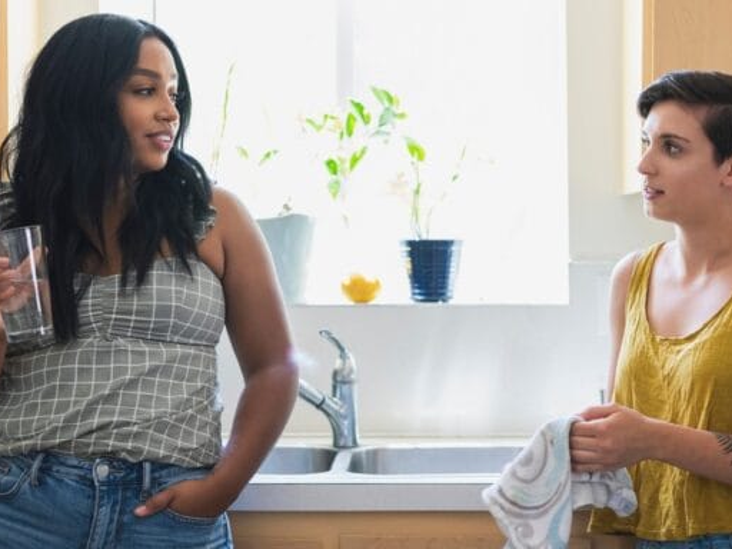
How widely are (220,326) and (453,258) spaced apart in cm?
93

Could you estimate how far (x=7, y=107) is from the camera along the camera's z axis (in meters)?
2.38

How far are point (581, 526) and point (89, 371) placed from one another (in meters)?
0.81

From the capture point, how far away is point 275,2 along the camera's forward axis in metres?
2.94

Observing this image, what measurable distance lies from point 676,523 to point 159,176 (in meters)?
0.91

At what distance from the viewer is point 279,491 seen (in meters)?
1.96

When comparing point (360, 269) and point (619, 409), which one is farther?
point (360, 269)

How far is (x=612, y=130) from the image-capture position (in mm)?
2601

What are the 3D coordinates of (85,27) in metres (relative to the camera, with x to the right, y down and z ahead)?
(-0.40, -0.35, 1.78)

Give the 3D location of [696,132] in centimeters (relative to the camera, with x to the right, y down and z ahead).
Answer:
(48, -21, 179)

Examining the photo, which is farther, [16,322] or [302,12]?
[302,12]

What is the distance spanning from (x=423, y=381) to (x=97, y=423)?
1038 mm

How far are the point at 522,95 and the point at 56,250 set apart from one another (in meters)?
1.43

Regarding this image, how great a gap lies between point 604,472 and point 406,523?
375mm

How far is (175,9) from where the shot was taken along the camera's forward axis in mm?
2934

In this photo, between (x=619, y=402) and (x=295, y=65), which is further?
(x=295, y=65)

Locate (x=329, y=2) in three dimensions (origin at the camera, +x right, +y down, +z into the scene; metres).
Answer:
(-0.09, -0.64, 2.93)

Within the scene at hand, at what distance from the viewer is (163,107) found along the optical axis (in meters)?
1.77

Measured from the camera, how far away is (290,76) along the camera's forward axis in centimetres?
292

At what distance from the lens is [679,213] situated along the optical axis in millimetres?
1819

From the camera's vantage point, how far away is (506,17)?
9.49 feet
